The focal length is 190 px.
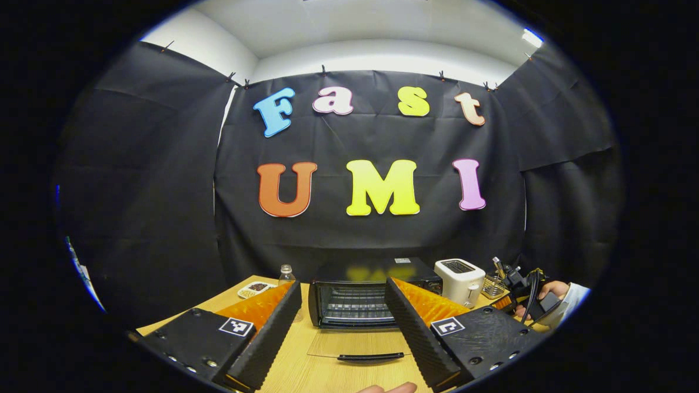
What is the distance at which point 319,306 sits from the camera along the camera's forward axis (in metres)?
0.369

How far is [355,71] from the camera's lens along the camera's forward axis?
37.00 inches

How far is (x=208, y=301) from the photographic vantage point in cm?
39.7

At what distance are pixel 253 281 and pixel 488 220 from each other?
1.142 m

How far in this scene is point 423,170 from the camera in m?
0.849

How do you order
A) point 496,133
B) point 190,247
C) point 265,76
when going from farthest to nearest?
point 265,76 → point 496,133 → point 190,247

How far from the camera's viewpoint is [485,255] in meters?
0.712

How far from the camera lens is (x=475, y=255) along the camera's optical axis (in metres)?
0.729

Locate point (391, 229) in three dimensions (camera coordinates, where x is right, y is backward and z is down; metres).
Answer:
(0.188, -0.813, 0.168)

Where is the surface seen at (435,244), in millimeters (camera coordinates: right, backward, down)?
(392, -770, 245)

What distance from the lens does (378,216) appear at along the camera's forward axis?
829 mm

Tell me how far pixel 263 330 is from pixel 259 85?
4.470ft

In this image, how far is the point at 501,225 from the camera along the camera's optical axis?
27.87 inches

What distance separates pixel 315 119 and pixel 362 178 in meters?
0.434

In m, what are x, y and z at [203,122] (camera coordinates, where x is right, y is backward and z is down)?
(-0.771, -0.702, -0.461)

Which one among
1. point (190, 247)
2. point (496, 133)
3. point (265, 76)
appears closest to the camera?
point (190, 247)

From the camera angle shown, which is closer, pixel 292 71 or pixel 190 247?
pixel 190 247

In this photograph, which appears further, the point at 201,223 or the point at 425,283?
the point at 201,223

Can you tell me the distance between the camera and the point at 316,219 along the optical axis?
83.2 centimetres

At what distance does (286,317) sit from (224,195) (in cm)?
96.3

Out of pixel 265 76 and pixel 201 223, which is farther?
pixel 265 76

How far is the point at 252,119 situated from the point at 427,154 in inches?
38.93

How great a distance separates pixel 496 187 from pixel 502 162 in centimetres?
17.2
